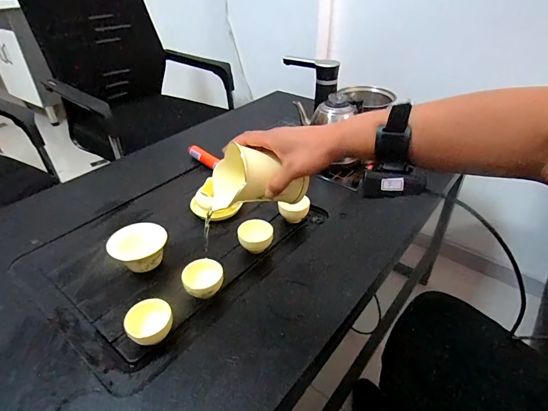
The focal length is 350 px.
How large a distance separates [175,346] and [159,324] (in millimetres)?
42

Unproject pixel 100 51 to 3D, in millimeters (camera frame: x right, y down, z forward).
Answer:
(-688, -608, 1396)

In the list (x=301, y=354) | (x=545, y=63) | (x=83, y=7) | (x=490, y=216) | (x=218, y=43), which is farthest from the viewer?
(x=218, y=43)

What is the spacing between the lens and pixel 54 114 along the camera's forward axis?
7.711ft

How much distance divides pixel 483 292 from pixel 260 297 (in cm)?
99.9

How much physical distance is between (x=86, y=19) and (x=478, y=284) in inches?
67.57

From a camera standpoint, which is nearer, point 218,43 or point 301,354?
point 301,354

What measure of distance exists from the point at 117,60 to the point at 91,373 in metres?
1.337

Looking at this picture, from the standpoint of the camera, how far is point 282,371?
17.60 inches

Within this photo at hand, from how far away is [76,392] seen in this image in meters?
0.421

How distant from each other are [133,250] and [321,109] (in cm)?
50.5

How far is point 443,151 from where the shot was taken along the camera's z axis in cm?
37.2

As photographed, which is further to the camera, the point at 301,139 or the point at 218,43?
the point at 218,43

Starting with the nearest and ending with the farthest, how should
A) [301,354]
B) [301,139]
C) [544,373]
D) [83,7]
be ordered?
[301,139]
[301,354]
[544,373]
[83,7]

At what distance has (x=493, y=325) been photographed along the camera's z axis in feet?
1.935

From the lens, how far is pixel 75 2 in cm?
127.9

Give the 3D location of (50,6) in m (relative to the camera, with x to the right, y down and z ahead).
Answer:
(-0.791, -0.703, 1.246)

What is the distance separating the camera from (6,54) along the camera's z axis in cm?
221.5

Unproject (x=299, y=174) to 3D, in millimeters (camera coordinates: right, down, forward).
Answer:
(30, -37, 419)

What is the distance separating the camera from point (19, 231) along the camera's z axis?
2.189 ft

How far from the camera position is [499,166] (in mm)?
358

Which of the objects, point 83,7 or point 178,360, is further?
point 83,7

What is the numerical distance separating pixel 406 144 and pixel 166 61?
4.471ft
